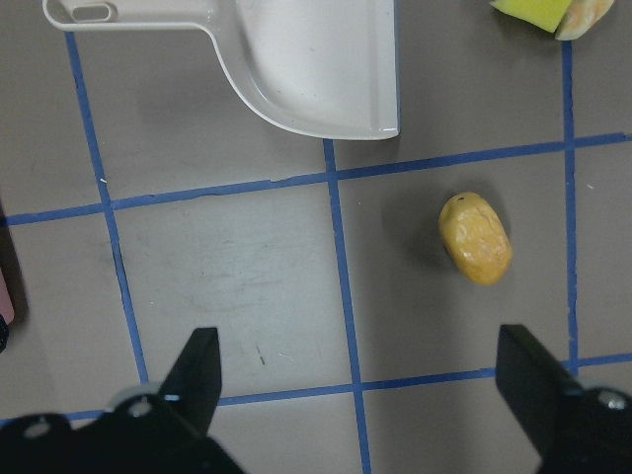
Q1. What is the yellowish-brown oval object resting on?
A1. It is resting on a grey surface marked with a grid of blue lines.

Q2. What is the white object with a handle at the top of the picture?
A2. A white cutting board.

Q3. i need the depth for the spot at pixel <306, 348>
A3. 0.494 m

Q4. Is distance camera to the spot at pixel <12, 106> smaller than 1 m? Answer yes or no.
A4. Yes

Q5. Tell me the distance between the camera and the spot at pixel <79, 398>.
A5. 0.507 m

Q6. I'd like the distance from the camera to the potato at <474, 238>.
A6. 0.431 m

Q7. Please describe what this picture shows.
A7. A view from above, between two dark gripper fingers, shows a grey surface with blue grid lines, a white handled item at the top, a small yellowish-brown oval object on the right, and other items partly visible at the edges.

